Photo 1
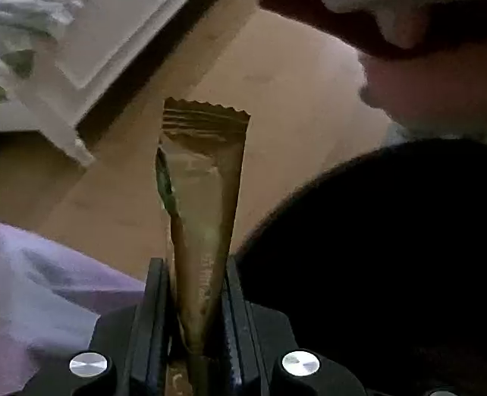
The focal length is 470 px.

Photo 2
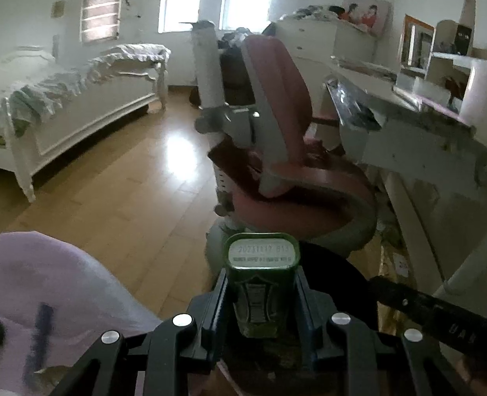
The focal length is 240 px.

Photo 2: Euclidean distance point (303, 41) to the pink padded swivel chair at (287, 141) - 2.0 meters
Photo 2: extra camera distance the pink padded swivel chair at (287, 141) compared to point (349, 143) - 0.1 meters
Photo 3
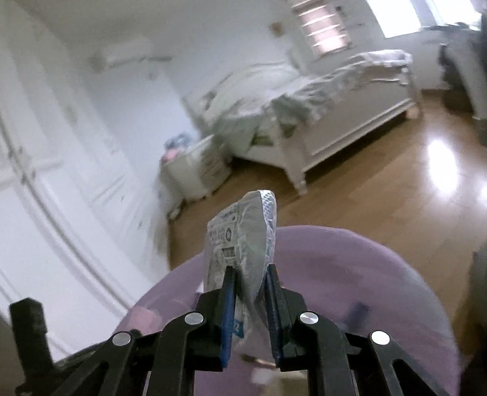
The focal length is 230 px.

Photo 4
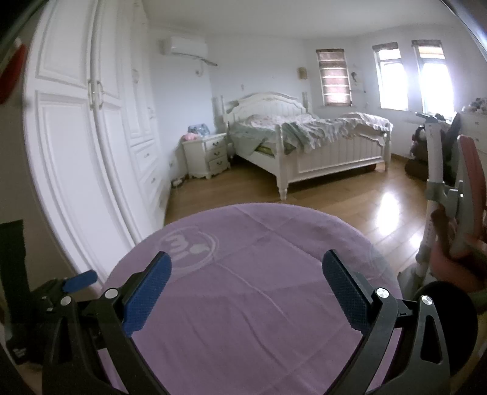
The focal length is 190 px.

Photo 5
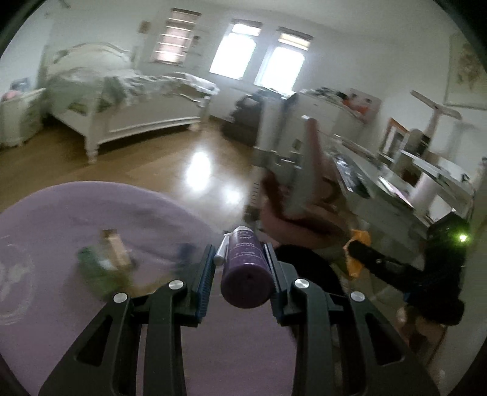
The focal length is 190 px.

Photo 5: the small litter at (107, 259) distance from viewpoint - 0.2 meters
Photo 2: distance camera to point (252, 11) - 2.5 meters
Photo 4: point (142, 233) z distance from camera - 0.9 meters
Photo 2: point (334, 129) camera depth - 0.9 meters
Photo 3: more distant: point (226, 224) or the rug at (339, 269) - The rug at (339, 269)
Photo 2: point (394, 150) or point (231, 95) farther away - Point (231, 95)
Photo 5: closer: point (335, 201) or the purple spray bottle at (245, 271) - The purple spray bottle at (245, 271)
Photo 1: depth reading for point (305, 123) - 1.3 meters
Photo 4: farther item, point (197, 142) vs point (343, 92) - Point (343, 92)
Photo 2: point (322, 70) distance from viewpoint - 1.9 meters
